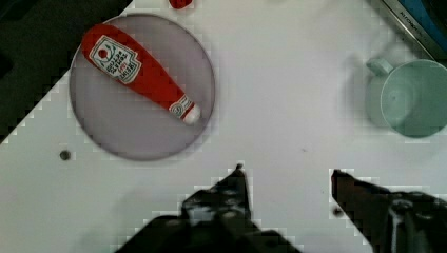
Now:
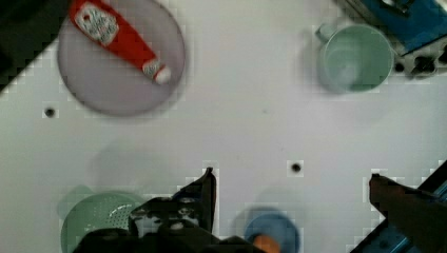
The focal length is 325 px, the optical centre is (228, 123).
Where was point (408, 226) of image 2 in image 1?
on the gripper
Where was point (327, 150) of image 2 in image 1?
[290, 93]
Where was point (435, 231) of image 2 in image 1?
on the gripper
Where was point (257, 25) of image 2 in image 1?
out of view
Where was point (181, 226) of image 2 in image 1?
on the gripper
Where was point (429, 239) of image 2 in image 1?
on the gripper
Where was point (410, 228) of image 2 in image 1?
on the gripper
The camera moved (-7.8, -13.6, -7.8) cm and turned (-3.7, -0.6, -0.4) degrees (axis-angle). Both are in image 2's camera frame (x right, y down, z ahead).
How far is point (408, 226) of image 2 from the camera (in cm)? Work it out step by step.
Match in image 1: it moves with the camera, so can't triangulate
Estimated depth ≈ 13.8 cm
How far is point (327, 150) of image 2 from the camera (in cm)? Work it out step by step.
Match in image 1: (290, 93)
Lens distortion: small
Without the rotation = (290, 93) rotated by (3.7, 0.6, 0.4) degrees = (294, 72)
Shift in y = 72 − 150 = -78 px
Pixels from centre = 72 − 123 = -51 px
Depth = (focal length × move down − pixels from centre × move ahead) / shift = (325 × (-13.6) − (-51) × (-7.8)) / (-78) = (-4420 − 397.8) / (-78) = -4817.8 / (-78) = 61.8 cm
